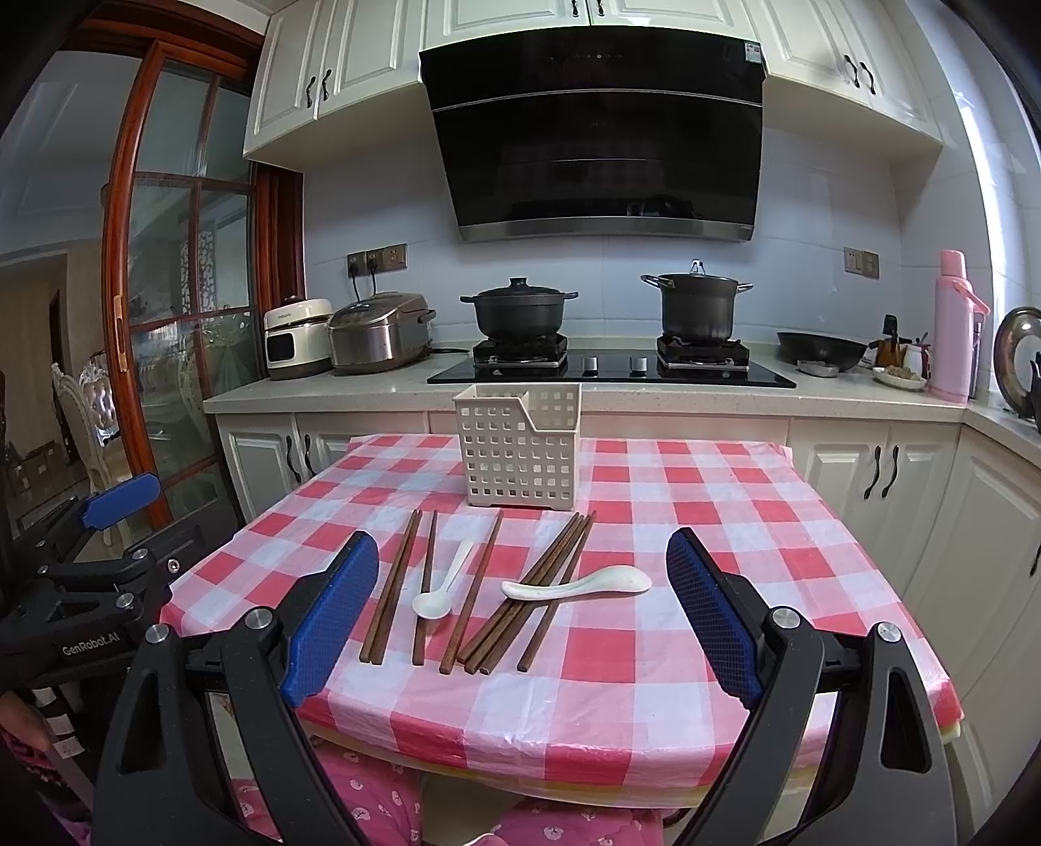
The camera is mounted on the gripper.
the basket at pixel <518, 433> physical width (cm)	14.5
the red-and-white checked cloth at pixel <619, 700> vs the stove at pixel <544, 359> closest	red-and-white checked cloth
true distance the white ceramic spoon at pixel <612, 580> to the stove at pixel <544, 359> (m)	0.681
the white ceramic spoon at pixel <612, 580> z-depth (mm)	346
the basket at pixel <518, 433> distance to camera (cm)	47.8
